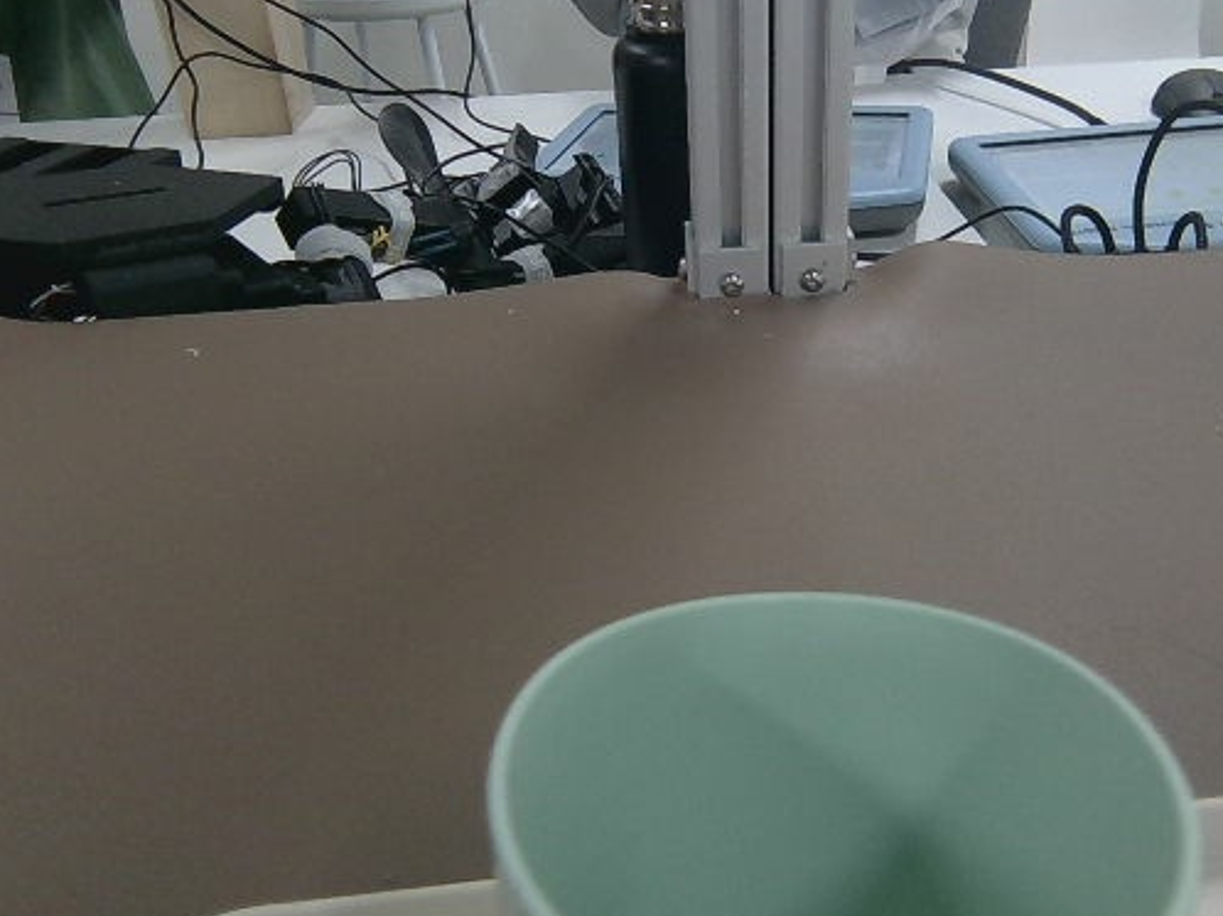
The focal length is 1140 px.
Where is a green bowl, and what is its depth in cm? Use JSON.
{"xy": [777, 769], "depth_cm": 17.1}
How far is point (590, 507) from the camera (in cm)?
35.0
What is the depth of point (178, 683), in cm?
28.9
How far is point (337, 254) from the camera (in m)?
0.611
